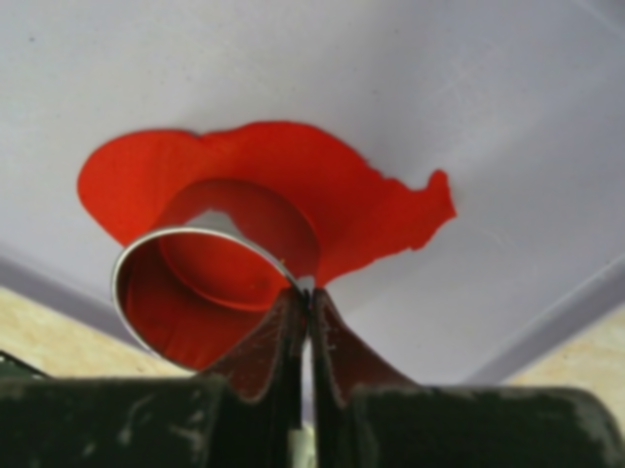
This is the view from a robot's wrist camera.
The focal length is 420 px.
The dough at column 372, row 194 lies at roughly 6.0 inches from the camera.
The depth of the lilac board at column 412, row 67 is 5.0 inches.
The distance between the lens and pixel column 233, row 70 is 5.3 inches.
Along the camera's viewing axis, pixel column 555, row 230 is 6.0 inches out.
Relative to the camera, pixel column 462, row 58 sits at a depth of 4.9 inches.
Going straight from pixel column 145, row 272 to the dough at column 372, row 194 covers 3.5 inches.
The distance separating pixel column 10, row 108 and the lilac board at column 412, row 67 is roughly 5.6 inches.
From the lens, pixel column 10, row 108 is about 6.0 inches away.
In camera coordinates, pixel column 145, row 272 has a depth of 6.1 inches.
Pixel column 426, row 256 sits 6.6 inches from the camera.
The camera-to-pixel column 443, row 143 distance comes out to 5.5 inches.
